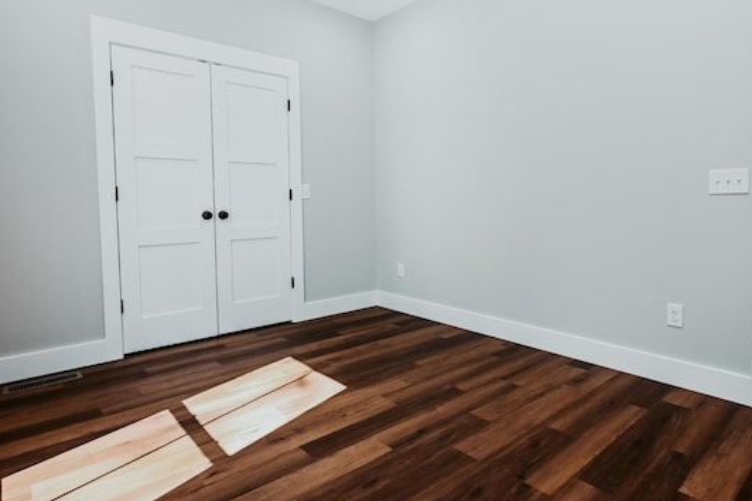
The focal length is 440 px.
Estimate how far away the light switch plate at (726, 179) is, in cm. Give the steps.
Edges: (708, 182), (749, 180)
True size ≈ 20.5 cm
Size in the image = √((749 - 708)² + (182 - 180)²) = 41 px
Depth = focal length × true size / size in the image = 440 × 20.5 / 41 = 220.0 cm
